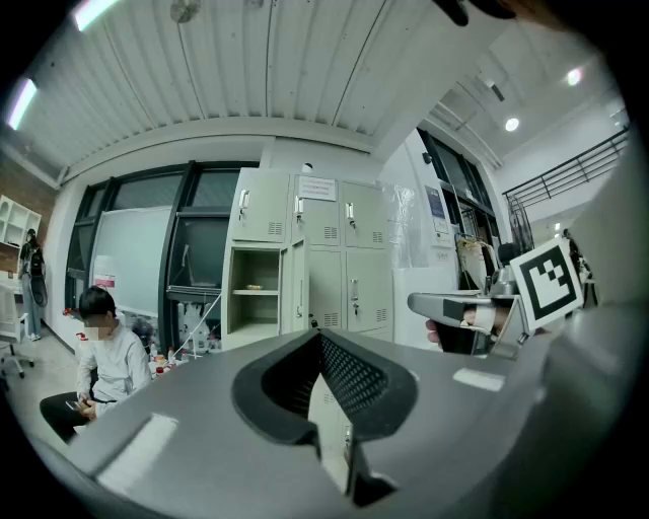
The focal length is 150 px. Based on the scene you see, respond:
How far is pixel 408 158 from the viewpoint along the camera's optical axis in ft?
5.952

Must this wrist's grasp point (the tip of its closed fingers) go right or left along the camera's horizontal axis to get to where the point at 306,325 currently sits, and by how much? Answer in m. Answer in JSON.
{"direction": "left", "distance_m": 0.059}

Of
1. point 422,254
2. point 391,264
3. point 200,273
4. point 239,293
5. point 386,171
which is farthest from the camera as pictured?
point 386,171

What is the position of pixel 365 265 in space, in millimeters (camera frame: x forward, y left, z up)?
(824, -240, -36)

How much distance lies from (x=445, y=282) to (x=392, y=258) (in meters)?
0.427

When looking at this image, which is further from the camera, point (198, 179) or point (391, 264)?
point (198, 179)

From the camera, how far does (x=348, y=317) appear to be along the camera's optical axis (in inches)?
29.50

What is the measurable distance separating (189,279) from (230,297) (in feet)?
3.847

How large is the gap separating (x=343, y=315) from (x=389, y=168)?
1.837 metres

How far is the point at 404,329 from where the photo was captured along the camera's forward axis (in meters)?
0.767

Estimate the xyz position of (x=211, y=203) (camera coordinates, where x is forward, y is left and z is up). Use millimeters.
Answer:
(1483, 1275, 639)

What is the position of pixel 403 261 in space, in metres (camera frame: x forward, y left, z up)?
(1.013, -0.576, -0.018)

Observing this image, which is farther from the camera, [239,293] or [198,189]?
[198,189]

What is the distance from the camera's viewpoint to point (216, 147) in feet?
4.119

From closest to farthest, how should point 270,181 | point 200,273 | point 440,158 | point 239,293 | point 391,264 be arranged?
point 239,293, point 270,181, point 391,264, point 200,273, point 440,158

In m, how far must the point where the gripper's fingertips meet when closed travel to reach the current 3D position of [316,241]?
0.687

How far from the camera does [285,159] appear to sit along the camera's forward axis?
4.394 feet

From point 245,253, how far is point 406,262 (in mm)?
1114

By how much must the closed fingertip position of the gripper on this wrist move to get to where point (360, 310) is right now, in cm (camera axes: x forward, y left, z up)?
(66.0, -19.5, -22.3)

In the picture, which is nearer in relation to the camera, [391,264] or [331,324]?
[331,324]

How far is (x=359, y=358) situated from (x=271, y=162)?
1.652 meters

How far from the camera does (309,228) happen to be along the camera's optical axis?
2.573 ft

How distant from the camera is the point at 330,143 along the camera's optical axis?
1510 mm

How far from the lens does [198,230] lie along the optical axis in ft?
4.441

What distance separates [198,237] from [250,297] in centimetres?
101.0

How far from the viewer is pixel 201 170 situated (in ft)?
4.807

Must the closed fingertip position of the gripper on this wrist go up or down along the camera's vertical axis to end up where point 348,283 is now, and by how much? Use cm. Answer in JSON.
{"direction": "down", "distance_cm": 7.6}
